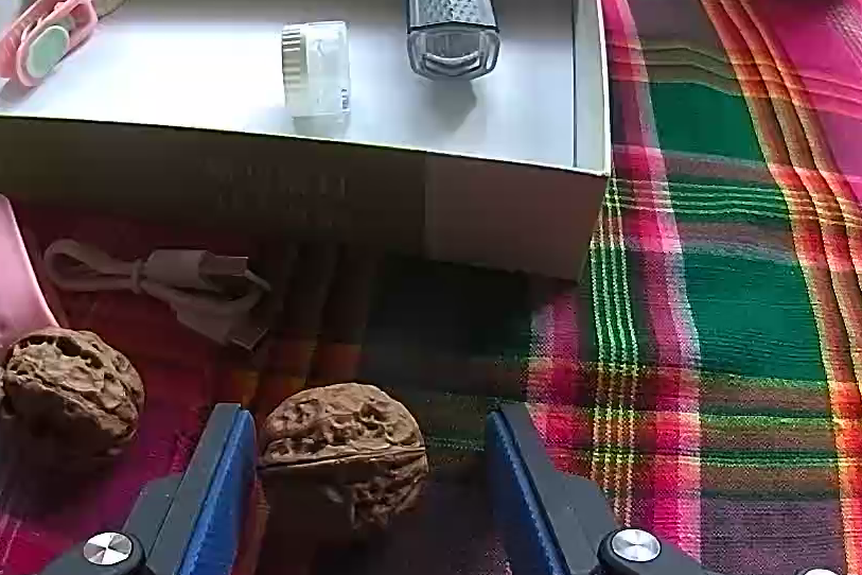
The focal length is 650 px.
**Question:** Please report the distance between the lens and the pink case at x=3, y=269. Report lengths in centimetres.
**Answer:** 13.4 centimetres

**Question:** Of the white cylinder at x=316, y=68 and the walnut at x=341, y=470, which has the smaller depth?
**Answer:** The walnut

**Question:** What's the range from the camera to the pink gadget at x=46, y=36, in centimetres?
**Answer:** 21.2 centimetres

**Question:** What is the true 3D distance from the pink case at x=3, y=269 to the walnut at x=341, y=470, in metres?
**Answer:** 0.090 metres

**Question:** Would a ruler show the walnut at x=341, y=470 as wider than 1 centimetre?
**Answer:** Yes

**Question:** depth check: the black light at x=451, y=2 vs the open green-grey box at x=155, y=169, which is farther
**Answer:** The black light

